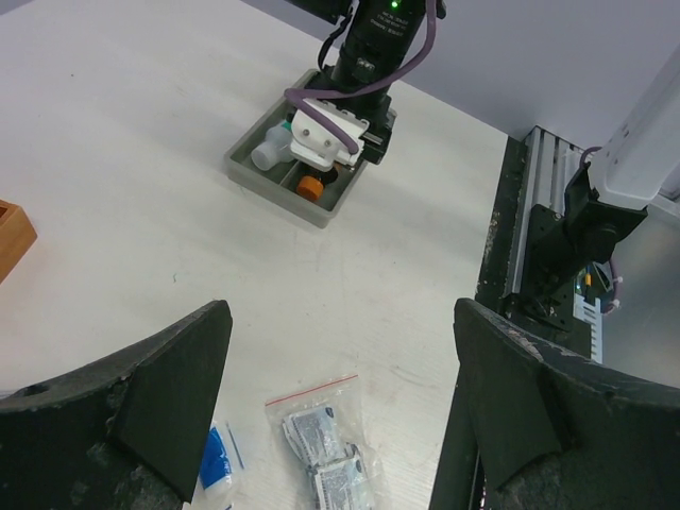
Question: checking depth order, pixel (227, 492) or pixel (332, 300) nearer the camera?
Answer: pixel (227, 492)

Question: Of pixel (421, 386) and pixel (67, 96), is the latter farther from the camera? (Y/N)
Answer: Y

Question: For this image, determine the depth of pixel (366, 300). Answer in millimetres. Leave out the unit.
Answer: 458

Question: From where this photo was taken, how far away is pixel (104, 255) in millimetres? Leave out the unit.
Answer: 401

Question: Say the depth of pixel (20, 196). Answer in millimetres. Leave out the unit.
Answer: 410

